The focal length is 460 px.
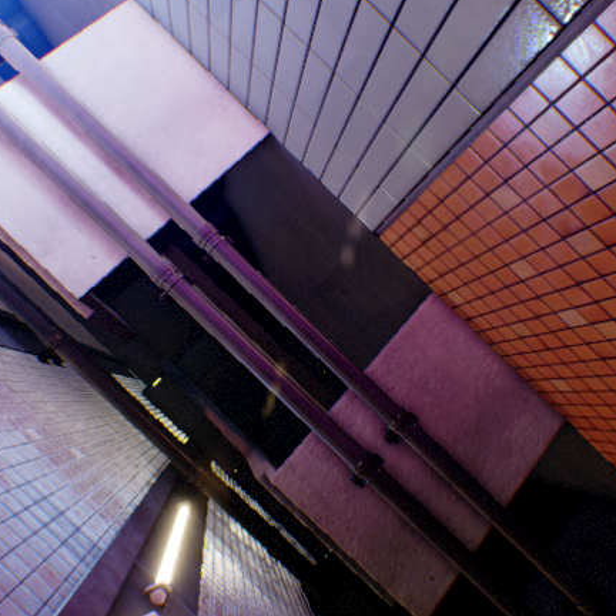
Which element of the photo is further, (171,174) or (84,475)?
(171,174)

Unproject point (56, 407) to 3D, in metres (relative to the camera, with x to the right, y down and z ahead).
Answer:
(-2.48, 0.98, 4.48)

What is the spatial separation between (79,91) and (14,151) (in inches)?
35.3

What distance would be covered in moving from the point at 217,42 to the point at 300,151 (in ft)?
4.22

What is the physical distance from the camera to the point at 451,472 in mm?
4290

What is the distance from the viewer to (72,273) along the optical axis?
4407 millimetres

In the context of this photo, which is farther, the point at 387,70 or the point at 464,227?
the point at 464,227

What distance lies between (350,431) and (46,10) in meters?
7.76

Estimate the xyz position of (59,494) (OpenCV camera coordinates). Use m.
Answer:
(-1.61, 1.21, 2.93)

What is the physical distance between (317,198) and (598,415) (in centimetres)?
379

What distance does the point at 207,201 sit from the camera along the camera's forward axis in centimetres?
720

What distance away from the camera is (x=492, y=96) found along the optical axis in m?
2.85

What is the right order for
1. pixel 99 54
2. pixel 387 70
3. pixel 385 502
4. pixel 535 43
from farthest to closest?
pixel 99 54
pixel 385 502
pixel 387 70
pixel 535 43

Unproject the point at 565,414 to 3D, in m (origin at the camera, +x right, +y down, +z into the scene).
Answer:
(2.86, 1.19, 5.02)

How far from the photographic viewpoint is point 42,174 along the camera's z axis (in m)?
4.53

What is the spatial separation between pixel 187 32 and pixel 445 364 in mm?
4410

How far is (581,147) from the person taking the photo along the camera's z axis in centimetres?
269

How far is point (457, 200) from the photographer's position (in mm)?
3758

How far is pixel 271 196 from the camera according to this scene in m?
6.29

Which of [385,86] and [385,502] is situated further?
[385,502]

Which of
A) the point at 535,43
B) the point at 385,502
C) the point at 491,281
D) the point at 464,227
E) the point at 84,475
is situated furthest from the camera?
the point at 385,502

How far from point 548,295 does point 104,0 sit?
5.95 meters

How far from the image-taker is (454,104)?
3103 mm
